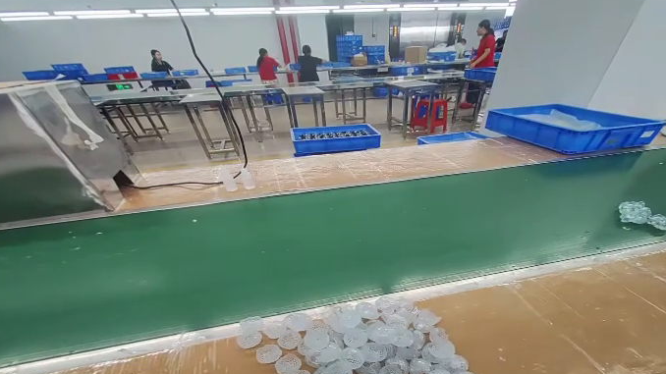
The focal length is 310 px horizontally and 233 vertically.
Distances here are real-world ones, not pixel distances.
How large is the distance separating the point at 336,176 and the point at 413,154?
1.295 feet

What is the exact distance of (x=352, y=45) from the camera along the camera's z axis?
737.1 cm

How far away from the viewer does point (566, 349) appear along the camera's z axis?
0.372 meters

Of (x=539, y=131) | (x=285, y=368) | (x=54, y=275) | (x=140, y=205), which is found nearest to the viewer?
(x=285, y=368)

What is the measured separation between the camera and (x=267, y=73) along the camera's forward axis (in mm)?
6724

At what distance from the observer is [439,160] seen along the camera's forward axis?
124.4 centimetres

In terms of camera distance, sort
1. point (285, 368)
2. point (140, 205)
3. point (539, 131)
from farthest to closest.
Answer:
point (539, 131) → point (140, 205) → point (285, 368)

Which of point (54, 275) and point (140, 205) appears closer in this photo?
point (54, 275)

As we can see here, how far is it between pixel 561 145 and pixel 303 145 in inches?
58.03

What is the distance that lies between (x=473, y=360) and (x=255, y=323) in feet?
1.149

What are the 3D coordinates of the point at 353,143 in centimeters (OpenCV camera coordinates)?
(14.5, -36.9, 226.1)

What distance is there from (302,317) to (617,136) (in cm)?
153.5

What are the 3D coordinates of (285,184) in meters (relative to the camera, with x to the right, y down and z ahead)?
(-0.159, -0.005, 1.105)

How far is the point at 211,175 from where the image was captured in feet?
4.144

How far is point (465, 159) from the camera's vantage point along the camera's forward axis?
1.253 meters

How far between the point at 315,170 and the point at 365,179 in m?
0.207

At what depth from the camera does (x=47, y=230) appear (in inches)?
34.24

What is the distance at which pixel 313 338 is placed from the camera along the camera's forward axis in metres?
0.402

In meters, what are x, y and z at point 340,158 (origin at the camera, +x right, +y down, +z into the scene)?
(0.034, -0.143, 1.343)

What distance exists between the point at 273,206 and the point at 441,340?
0.756 meters

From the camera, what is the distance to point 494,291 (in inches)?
20.03

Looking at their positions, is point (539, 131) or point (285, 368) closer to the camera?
point (285, 368)

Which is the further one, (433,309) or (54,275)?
(54,275)
